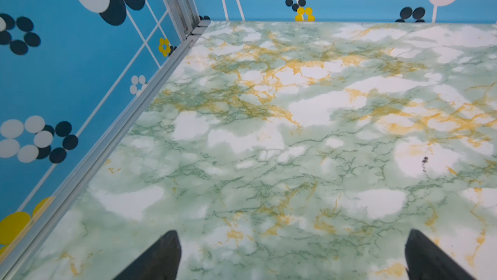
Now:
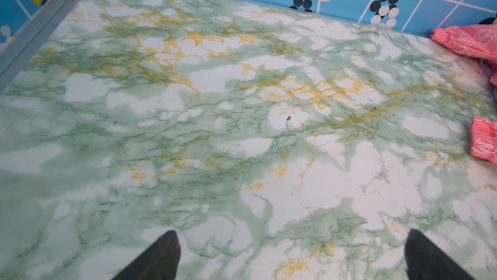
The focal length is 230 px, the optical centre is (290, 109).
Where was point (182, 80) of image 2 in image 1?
[281, 113]
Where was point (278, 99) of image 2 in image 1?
[404, 131]
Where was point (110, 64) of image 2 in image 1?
[213, 100]
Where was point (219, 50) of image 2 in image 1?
[319, 76]
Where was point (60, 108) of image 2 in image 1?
[167, 147]
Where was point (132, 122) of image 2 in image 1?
[230, 162]
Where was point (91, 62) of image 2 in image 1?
[197, 100]
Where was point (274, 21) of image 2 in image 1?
[381, 37]
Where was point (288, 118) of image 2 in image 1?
[425, 160]
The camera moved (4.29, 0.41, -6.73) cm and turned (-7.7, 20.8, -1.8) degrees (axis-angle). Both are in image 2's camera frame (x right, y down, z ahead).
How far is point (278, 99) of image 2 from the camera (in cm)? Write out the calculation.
In image 1: (404, 131)
Lens distortion: small
With the camera's turn undone = (404, 131) rotated by (7.7, -20.8, 1.8) degrees = (312, 101)
Disparity in x = 312 - 278 = 34 px
Pixels from centre = 312 - 290 = 22 px
Depth = (focal length * move right - pixels from centre * move ahead) / disparity = (230 * 4.29 - 22 * (-6.73)) / 34 = (986.7 - (-148.06)) / 34 = 1134.76 / 34 = 33.4 cm
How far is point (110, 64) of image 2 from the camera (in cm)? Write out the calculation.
In image 1: (213, 100)
Lens distortion: small
With the camera's turn undone = (213, 100) rotated by (7.7, -20.8, 1.8) degrees = (100, 58)
Disparity in x = 100 - 110 = -10 px
Pixels from centre = 100 - 290 = -190 px
Depth = (focal length * move right - pixels from centre * move ahead) / disparity = (230 * 4.29 - (-190) * (-6.73)) / (-10) = (986.7 - 1278.7) / (-10) = -292 / (-10) = 29.2 cm
